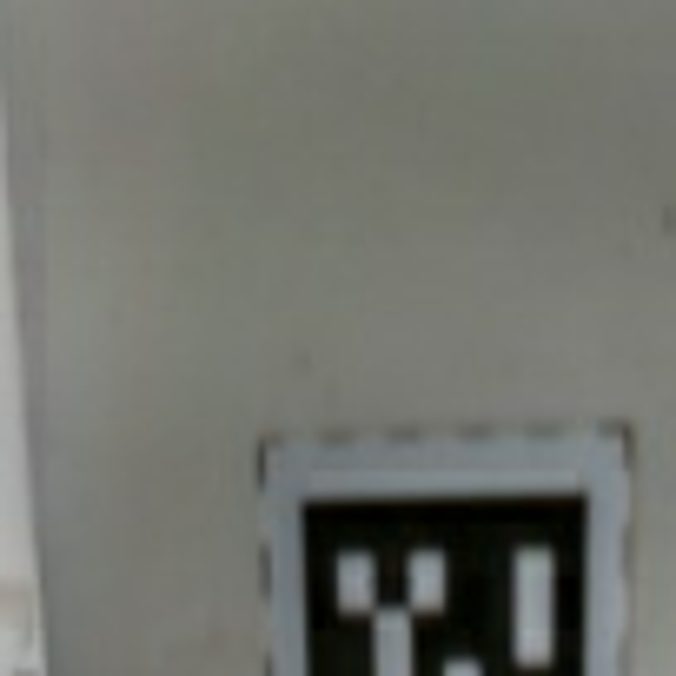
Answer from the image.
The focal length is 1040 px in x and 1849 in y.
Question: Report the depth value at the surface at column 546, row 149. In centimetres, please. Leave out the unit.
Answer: 6.7

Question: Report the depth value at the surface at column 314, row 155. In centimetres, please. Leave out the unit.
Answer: 6.7

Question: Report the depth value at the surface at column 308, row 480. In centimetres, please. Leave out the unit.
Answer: 7.0

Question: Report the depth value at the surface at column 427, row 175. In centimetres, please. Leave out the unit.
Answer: 6.7

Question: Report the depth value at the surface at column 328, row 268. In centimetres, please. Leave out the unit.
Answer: 6.8

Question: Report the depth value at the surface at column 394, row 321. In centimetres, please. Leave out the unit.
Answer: 6.8

